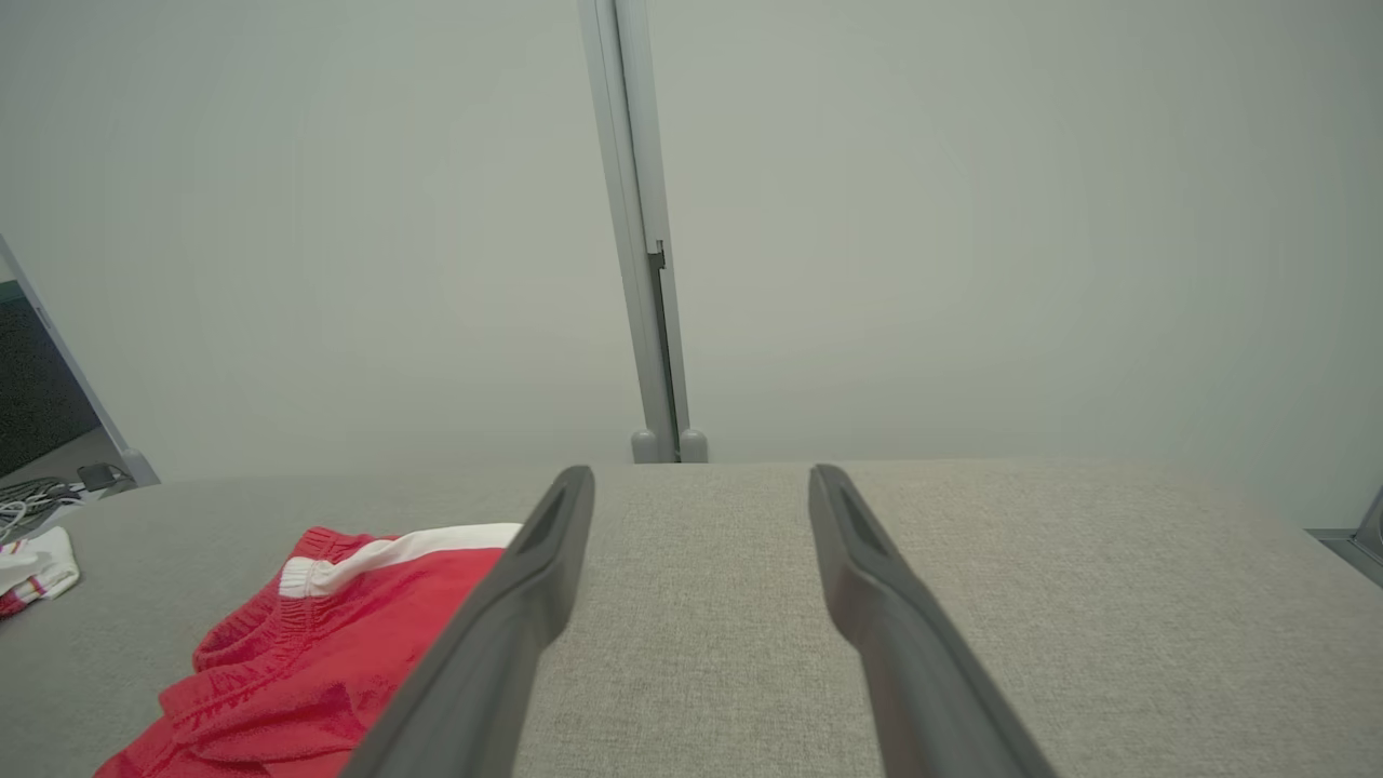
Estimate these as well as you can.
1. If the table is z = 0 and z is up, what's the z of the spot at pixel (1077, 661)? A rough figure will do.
0 inches
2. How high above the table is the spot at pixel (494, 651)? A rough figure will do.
6 inches
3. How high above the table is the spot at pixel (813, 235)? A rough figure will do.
6 inches
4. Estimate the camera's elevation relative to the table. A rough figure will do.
8 inches
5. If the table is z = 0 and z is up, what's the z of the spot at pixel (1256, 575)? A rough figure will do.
0 inches
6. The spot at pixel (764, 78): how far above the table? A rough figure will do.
12 inches
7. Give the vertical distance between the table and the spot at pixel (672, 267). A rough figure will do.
5 inches
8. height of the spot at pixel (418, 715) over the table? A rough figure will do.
6 inches
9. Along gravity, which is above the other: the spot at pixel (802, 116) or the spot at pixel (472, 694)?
the spot at pixel (802, 116)
